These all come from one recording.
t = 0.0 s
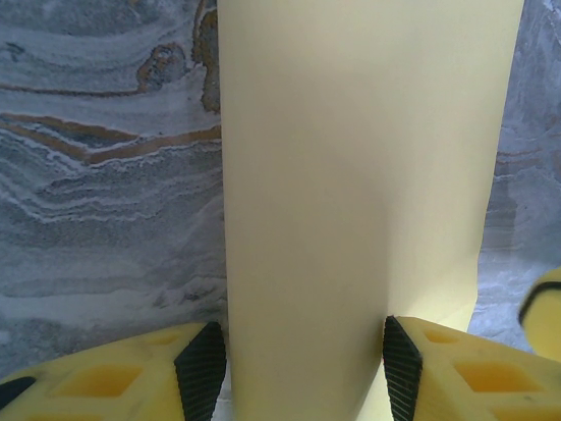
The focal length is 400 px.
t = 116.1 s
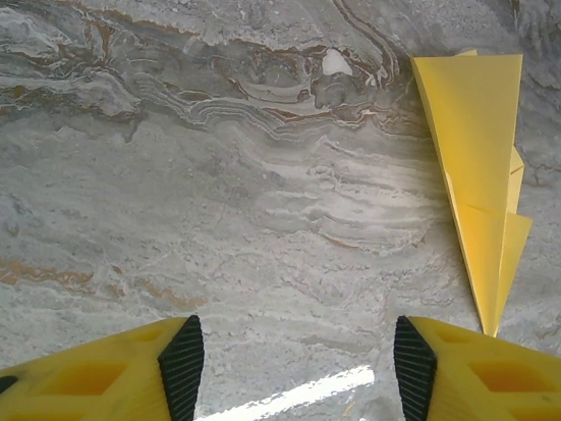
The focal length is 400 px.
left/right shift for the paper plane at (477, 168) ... 115 mm right
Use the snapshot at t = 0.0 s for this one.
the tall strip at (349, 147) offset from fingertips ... 11 mm right, 42 mm up, 14 mm forward
